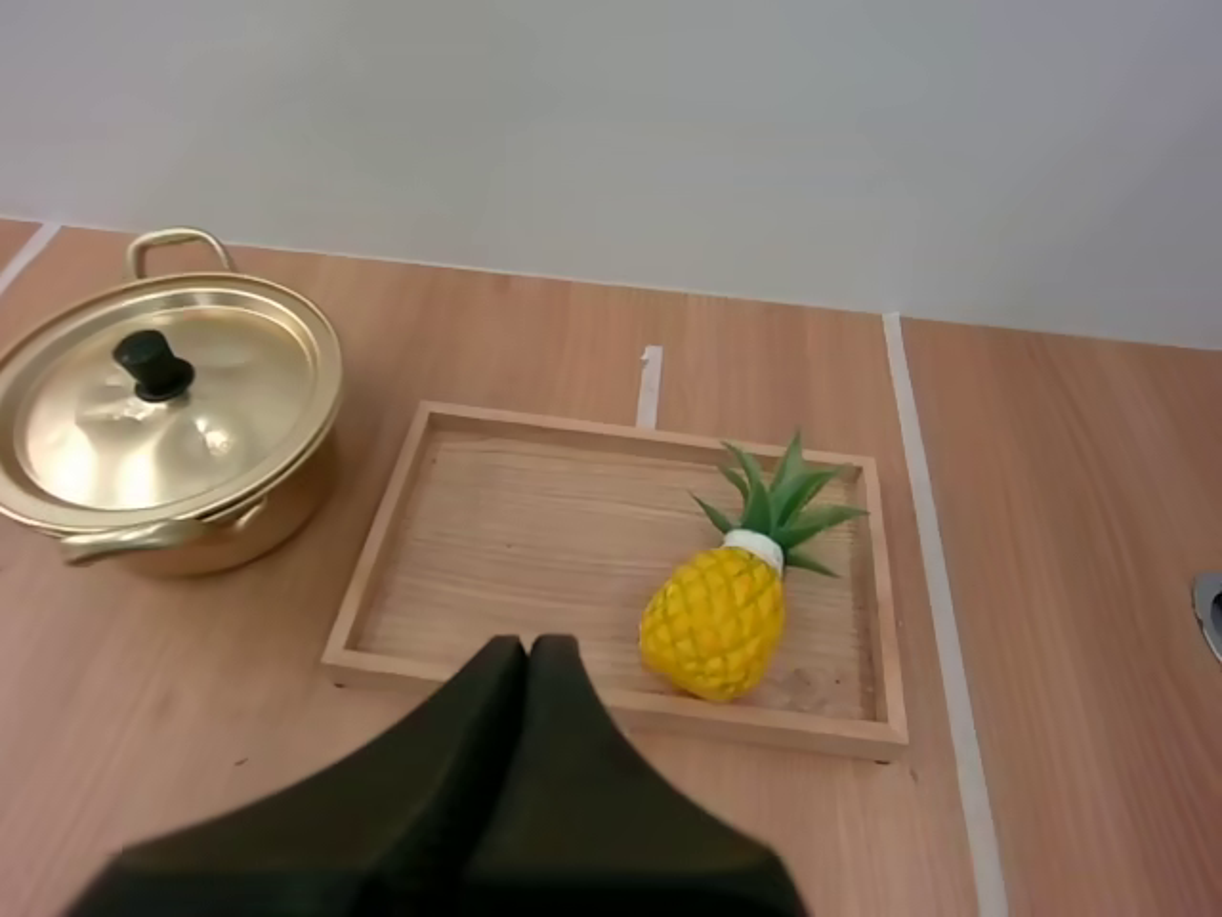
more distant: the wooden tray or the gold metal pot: the wooden tray
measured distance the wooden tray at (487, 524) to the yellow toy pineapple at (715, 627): 15 centimetres
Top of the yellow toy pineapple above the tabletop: 7 centimetres
